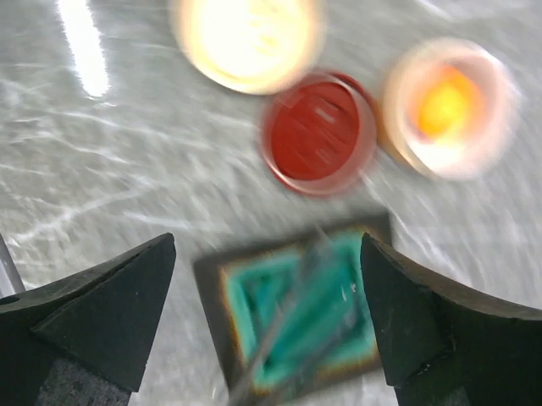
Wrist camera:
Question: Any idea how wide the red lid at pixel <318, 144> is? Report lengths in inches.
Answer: 4.6 in

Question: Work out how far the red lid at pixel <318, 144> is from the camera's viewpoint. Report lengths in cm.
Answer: 32.7 cm

